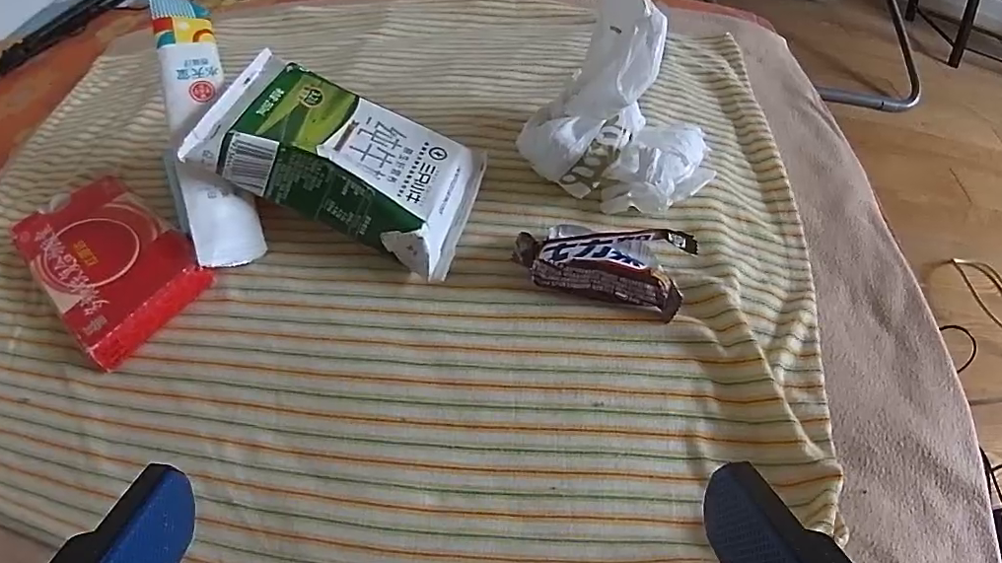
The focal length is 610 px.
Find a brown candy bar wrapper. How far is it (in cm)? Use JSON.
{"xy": [602, 268], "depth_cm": 26.4}
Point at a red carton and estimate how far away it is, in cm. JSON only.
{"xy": [108, 268], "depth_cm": 28.2}
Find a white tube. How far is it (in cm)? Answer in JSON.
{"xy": [193, 77], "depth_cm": 29.9}
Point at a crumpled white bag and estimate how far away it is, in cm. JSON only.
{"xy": [611, 130], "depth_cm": 29.8}
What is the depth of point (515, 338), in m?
0.263
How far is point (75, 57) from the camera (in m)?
0.575
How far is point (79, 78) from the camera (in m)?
0.528
